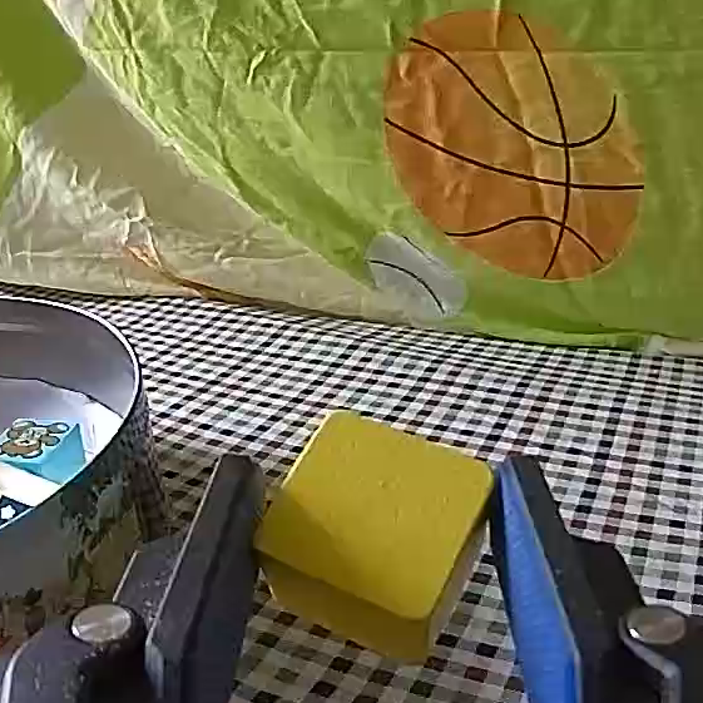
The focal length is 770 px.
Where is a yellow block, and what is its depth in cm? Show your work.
Location: (366, 543)
Edges: (279, 487), (466, 574)
Size in pixels = √((466 - 279)² + (574 - 487)²) = 206 px
Real size ≈ 3.0 cm
Depth = focal length × real size / size in pixels = 770 × 3.0 / 206 = 11.2 cm
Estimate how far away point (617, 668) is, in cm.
6.8
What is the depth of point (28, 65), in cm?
53.9
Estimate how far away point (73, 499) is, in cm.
20.7
